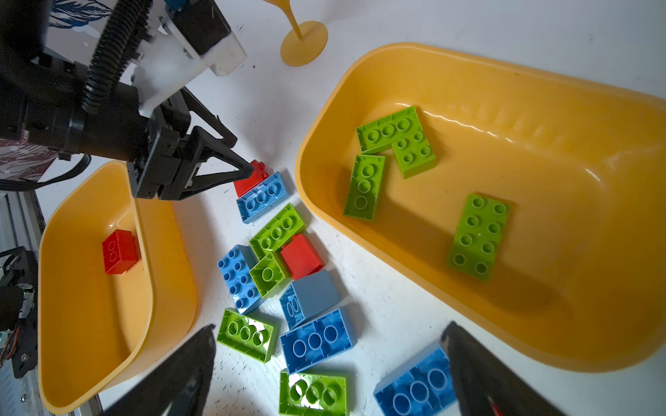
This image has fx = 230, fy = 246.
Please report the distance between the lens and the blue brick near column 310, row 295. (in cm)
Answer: About 21.1 cm
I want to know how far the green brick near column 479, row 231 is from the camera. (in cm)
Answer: About 19.6 cm
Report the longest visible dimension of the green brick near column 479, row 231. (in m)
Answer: About 0.063 m
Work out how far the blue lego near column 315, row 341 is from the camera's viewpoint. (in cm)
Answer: About 21.2 cm
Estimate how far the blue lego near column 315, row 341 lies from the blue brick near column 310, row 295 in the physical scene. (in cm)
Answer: About 3.9 cm
